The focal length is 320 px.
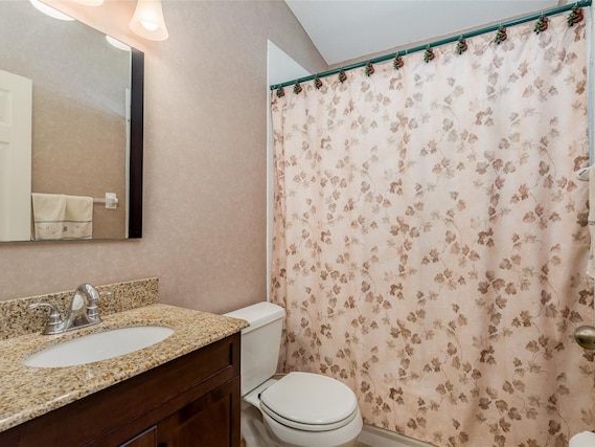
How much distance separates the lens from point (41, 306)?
3.41ft

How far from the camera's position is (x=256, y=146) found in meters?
1.92

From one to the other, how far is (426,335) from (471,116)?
1.07 meters

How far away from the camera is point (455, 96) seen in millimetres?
1482

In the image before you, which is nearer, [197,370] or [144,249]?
[197,370]

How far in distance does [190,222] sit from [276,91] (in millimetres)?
1020

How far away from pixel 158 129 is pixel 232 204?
1.71 ft

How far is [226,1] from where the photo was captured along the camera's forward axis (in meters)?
1.71

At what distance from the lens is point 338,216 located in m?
1.80

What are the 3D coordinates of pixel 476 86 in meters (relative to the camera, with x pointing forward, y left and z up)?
(1.43, -0.82, 0.63)

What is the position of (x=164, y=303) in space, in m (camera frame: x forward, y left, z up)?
(1.43, 0.58, -0.35)

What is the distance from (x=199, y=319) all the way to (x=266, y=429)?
0.72 m

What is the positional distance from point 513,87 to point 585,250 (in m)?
0.75

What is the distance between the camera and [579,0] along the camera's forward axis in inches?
51.5

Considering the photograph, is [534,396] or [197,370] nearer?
[197,370]

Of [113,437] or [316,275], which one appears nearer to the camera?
[113,437]

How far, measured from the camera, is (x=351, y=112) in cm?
176

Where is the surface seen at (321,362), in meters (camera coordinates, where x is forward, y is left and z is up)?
(1.87, -0.14, -0.81)

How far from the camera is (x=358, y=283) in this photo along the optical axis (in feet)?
5.69

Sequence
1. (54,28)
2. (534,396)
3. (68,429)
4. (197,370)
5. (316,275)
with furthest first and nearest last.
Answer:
(316,275), (534,396), (54,28), (197,370), (68,429)

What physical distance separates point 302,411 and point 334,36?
237 cm

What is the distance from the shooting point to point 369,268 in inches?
67.0

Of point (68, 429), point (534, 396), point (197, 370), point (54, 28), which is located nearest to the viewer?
point (68, 429)
